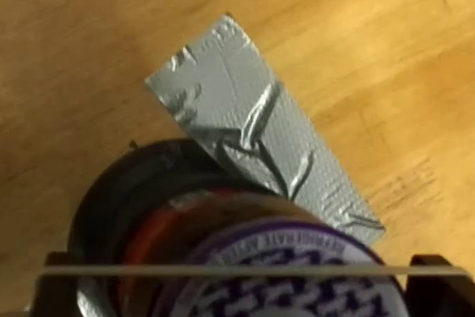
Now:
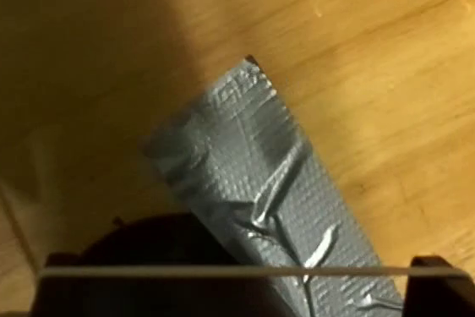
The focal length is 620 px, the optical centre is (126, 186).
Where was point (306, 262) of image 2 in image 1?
[289, 182]
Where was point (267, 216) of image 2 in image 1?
[252, 141]
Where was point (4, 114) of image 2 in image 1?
[45, 59]
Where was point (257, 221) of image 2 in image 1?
[244, 145]
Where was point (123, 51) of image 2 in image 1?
[131, 11]
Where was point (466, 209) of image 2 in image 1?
[422, 137]
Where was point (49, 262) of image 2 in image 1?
on the gripper
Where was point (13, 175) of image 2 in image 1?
[52, 106]
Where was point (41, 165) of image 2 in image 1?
[73, 98]
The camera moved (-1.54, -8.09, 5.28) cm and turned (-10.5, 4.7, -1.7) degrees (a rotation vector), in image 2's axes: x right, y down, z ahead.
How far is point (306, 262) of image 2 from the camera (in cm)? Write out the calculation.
In image 1: (289, 182)
Lens distortion: small
Corrected for the turn = (289, 182) rotated by (10.5, -4.7, 1.7) degrees = (240, 72)
Disparity in y = 72 - 262 = -190 px
Pixels from centre = 72 - 186 = -114 px
Depth = (focal length * move down - pixels from centre * move ahead) / disparity = (620 * (-8.09) - (-114) * 5.28) / (-190) = (-5015.8 - (-601.92)) / (-190) = -4413.88 / (-190) = 23.2 cm
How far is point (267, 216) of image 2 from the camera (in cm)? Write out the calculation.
In image 1: (252, 141)
Lens distortion: small
Corrected for the turn = (252, 141) rotated by (10.5, -4.7, 1.7) degrees = (206, 28)
Disparity in y = 28 - 216 = -188 px
Pixels from centre = 28 - 186 = -158 px
Depth = (focal length * move down - pixels from centre * move ahead) / disparity = (620 * (-8.09) - (-158) * 5.28) / (-188) = (-5015.8 - (-834.24)) / (-188) = -4181.56 / (-188) = 22.2 cm
